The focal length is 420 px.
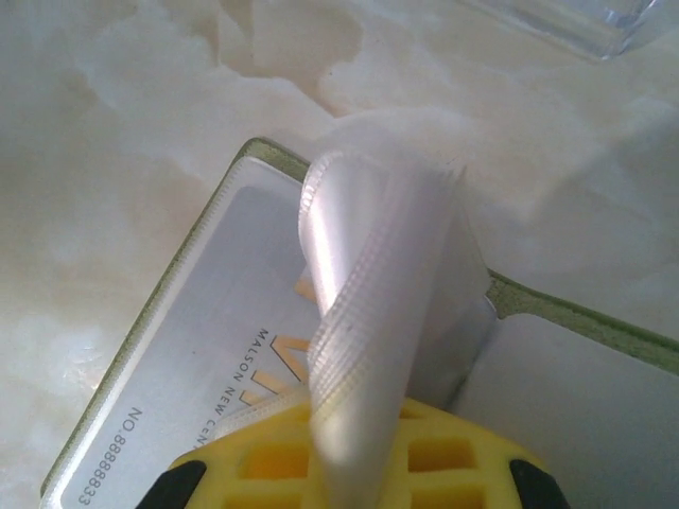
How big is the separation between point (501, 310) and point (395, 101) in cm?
5.9

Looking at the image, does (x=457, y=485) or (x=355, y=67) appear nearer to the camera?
(x=457, y=485)

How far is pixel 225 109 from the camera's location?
10.8 cm

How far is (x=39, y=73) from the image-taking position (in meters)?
0.110

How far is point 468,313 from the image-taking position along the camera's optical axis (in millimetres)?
96

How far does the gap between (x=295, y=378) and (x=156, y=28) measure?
0.320 feet

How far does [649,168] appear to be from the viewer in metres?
0.104

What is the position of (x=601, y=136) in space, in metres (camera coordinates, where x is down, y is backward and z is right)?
(-0.031, -0.104, 0.066)

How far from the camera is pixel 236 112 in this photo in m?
0.108

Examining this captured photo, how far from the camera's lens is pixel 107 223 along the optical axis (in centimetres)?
10.7

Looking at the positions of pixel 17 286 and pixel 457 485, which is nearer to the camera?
pixel 457 485

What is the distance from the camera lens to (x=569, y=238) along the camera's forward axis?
103mm

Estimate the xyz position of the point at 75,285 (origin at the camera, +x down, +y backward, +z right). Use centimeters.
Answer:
(0.7, -10.7, -6.8)

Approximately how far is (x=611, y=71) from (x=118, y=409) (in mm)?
147

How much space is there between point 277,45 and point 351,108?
2.6 centimetres

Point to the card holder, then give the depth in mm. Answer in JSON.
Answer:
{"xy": [249, 159], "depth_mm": 106}

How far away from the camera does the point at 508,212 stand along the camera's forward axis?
0.342 feet

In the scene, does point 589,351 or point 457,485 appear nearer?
point 457,485
